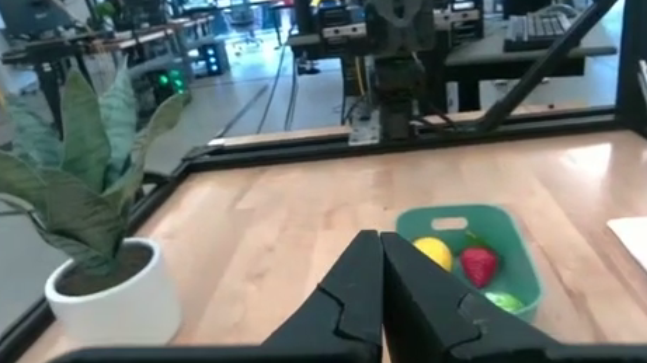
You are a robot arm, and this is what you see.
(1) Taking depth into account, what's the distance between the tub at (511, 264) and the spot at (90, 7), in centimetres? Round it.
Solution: about 454 centimeters
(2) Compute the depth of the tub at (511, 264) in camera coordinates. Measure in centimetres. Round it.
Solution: about 39 centimeters
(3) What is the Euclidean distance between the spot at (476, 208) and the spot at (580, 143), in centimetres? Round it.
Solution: about 35 centimeters
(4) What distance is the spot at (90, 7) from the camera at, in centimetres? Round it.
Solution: about 403 centimeters
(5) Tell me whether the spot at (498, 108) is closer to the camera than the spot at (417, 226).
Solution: nope
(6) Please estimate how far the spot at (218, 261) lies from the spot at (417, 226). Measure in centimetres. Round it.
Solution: about 23 centimeters
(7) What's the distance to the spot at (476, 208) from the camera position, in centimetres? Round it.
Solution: about 42 centimeters
